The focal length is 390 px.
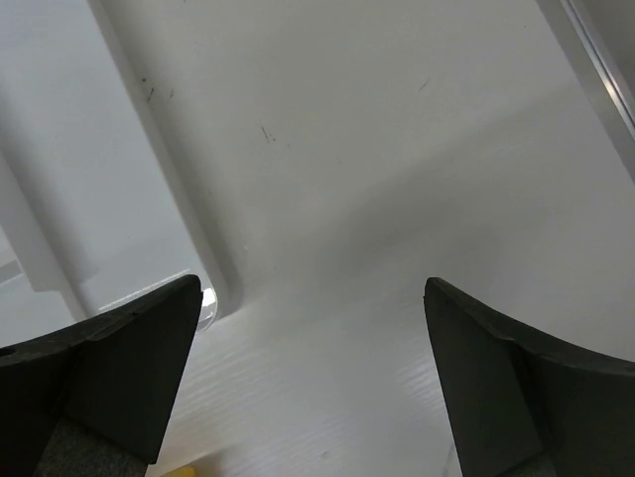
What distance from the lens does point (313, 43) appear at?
28.2 cm

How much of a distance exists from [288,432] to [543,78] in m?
0.320

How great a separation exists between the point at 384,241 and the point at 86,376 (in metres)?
0.219

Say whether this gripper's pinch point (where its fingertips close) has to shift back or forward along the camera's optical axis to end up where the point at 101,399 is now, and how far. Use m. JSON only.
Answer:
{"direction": "back", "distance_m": 0.063}

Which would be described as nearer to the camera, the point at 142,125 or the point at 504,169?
the point at 142,125

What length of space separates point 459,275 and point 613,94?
0.193 metres

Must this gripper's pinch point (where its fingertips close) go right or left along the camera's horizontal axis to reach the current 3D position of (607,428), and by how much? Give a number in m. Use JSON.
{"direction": "right", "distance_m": 0.047}

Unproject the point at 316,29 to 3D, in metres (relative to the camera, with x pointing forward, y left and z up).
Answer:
(0.282, 0.008, 0.150)

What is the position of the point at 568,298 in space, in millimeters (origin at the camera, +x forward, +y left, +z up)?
(286, -179, -47)

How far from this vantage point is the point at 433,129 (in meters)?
0.285

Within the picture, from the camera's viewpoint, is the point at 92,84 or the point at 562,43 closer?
the point at 92,84

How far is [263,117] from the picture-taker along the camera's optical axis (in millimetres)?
276

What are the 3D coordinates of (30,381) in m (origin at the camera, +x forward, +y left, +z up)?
(0.065, 0.050, -0.025)

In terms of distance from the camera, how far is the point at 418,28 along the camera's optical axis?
28.8 cm

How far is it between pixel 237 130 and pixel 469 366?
0.226 metres

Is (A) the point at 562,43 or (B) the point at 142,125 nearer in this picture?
(B) the point at 142,125

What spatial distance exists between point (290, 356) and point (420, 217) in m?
0.134

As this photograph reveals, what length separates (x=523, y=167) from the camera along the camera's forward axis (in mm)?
289

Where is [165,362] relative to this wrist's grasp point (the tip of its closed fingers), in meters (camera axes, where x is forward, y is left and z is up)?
(-0.031, 0.043, -0.020)

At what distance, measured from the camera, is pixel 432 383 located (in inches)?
10.84

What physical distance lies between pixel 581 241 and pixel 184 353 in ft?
0.948

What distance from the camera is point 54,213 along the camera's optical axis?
0.260 meters

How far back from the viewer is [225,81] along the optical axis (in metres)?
0.275

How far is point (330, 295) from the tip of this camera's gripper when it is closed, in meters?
0.126

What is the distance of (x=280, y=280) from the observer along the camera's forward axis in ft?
0.889
